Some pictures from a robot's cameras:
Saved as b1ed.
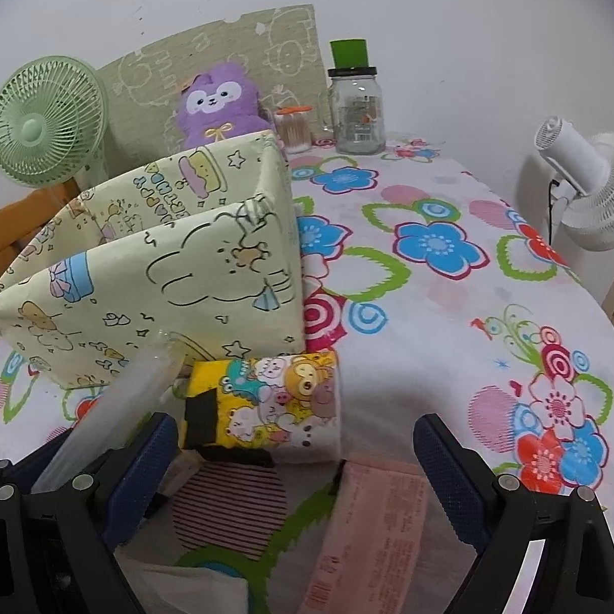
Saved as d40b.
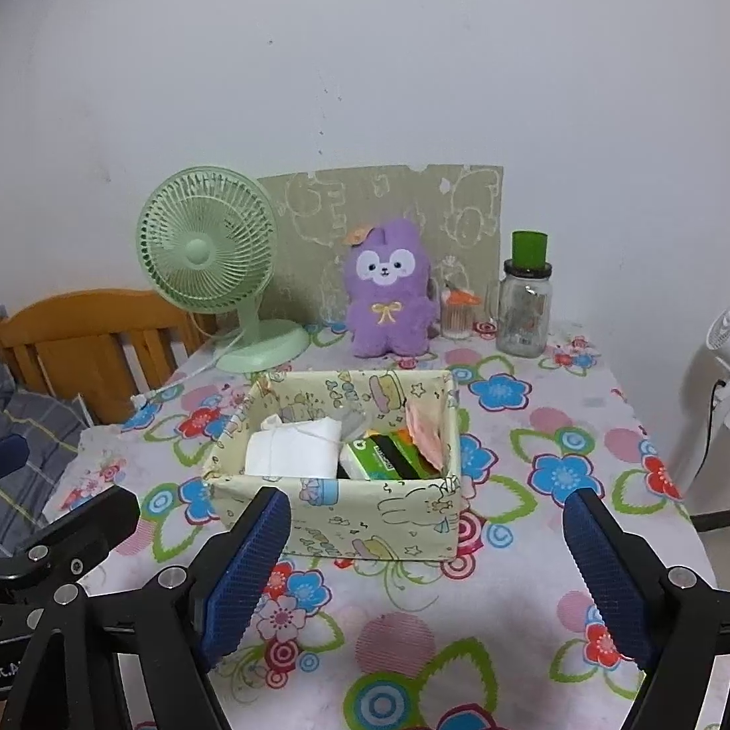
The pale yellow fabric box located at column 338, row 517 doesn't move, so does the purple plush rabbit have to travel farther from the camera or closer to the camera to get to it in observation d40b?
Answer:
closer
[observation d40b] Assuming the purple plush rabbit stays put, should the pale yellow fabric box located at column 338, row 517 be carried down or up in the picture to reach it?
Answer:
up
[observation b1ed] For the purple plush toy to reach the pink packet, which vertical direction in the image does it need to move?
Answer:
down
